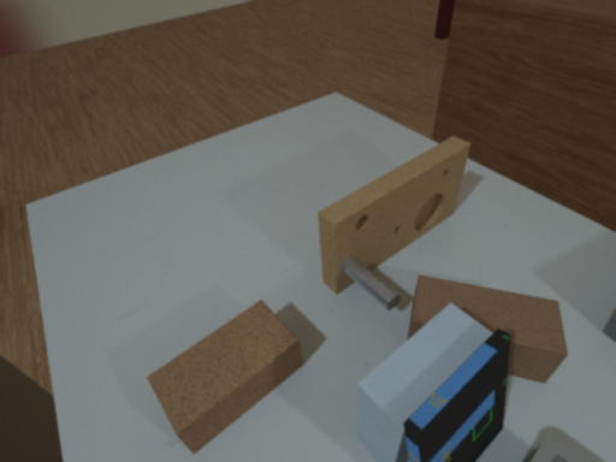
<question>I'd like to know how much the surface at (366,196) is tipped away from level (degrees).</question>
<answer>1</answer>
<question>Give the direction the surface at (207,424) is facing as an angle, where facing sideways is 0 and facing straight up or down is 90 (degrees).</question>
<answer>0</answer>
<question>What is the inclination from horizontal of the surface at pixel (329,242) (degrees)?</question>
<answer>90</answer>
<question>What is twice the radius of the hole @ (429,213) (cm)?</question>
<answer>4.6</answer>
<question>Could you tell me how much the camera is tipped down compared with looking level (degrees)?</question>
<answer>43</answer>
